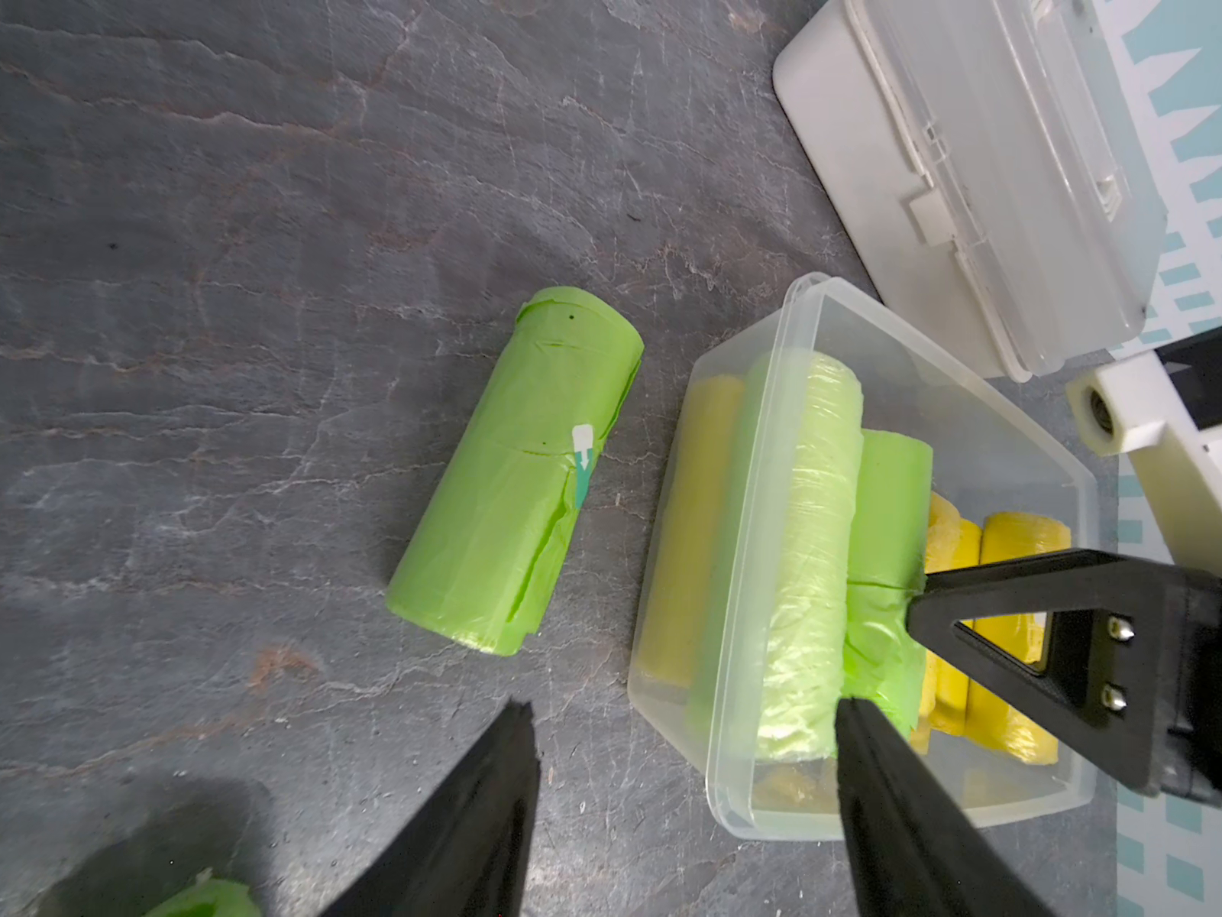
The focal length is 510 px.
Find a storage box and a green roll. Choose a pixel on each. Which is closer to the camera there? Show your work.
Storage box: at (955, 106), depth ≈ 27.8 cm
Green roll: at (471, 587), depth ≈ 16.4 cm
Depths: 16.4 < 27.8
Answer: green roll
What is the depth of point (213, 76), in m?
0.173
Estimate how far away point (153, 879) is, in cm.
15.0
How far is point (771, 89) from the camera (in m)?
0.334
